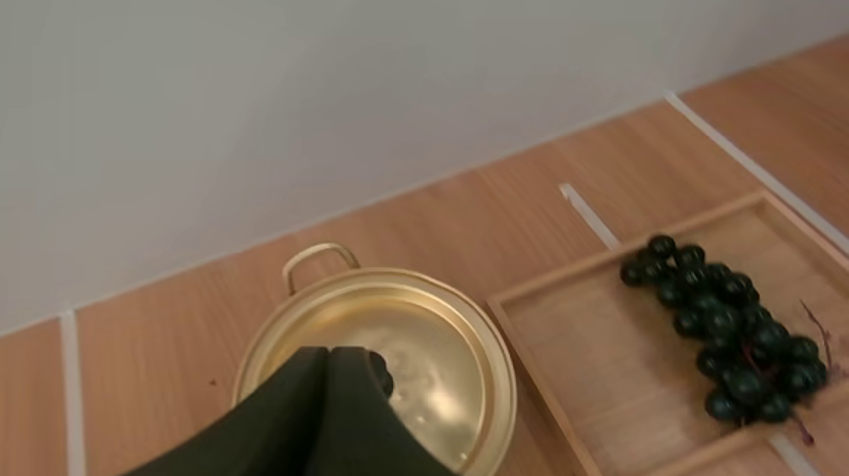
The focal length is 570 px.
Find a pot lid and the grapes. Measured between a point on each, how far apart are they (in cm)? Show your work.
Pot lid: pixel (425, 354), depth ≈ 35.6 cm
Grapes: pixel (724, 332), depth ≈ 35.9 cm
Offset across the image ≈ 19.0 cm
Depth offset = 35.9 - 35.6 = 0.3 cm
Straight-line distance = √(offset across the image² + depth offset²) = √(19.0² + 0.3²) = 19.0 cm
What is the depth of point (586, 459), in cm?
35.5
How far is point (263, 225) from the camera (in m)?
0.506
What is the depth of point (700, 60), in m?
0.567
